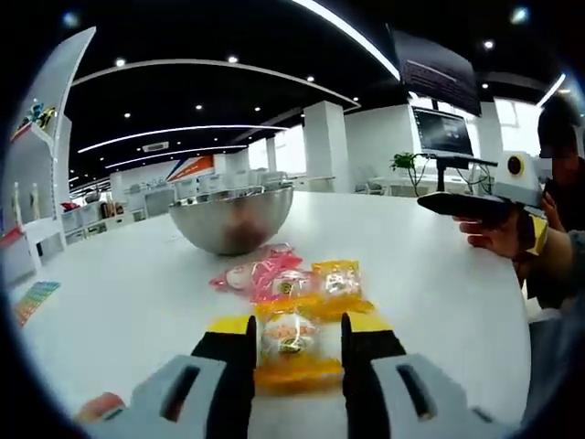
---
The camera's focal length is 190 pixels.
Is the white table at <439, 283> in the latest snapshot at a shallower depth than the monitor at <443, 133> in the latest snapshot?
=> Yes.
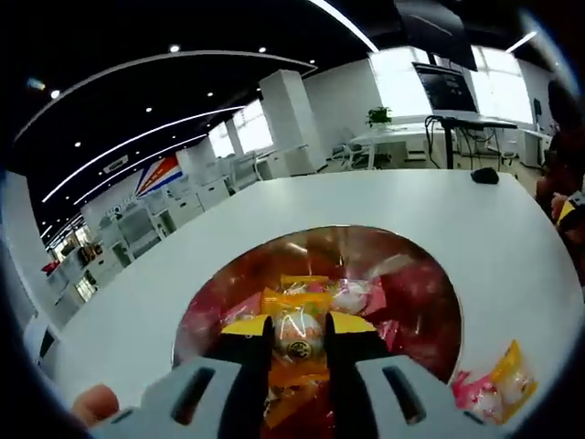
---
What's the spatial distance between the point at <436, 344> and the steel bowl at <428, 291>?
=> Straight line: 1.6 inches.
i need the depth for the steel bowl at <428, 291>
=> The steel bowl at <428, 291> sits about 4.3 inches away.
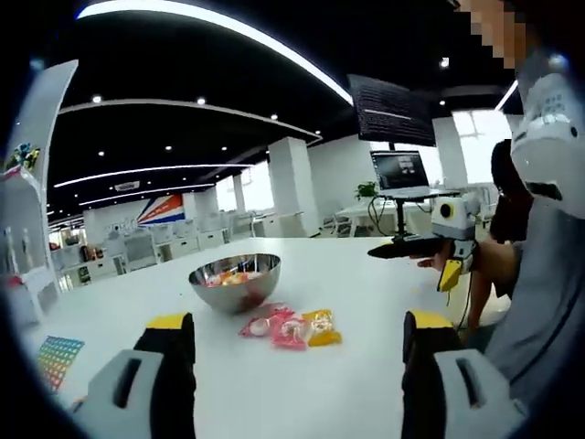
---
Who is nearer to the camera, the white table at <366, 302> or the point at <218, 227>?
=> Looks like the white table at <366, 302>.
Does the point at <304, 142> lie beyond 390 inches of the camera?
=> No.
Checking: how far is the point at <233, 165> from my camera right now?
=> Somewhere near 222.8 inches.
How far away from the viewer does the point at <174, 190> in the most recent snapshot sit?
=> Around 228.3 inches.
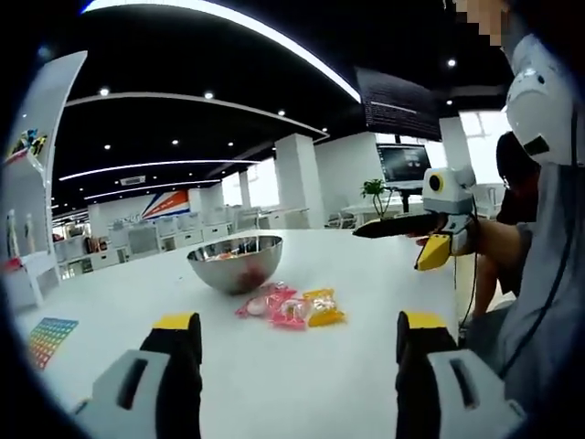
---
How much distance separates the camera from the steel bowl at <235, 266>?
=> Around 11.3 inches.
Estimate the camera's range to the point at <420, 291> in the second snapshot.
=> I'd say 4.6 inches.
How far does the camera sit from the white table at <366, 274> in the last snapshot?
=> It's 14.3 inches away.
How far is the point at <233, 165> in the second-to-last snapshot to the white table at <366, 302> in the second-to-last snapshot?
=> I get 239.7 inches.
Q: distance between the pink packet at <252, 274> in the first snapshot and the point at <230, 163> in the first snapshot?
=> ~263.6 inches
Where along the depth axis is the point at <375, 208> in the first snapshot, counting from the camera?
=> 19.9 inches, roughly.
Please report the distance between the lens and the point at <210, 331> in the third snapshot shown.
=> Looks like 11.1 inches.
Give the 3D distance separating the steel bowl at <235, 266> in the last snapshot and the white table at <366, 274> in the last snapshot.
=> It comes to 9.8 inches.
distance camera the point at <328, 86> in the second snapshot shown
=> Estimated at 158.8 inches.
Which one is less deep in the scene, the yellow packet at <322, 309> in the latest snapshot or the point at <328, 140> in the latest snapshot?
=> I'd say the yellow packet at <322, 309> in the latest snapshot.
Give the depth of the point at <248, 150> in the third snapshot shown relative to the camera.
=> Roughly 206.0 inches.
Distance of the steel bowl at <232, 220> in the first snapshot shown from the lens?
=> About 8.1 inches.
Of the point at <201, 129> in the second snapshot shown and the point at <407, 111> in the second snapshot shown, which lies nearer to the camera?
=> The point at <407, 111> in the second snapshot shown is in front.
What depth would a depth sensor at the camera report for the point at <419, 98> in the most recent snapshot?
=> 30.9 inches, roughly.
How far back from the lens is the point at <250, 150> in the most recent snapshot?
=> Around 210.3 inches.
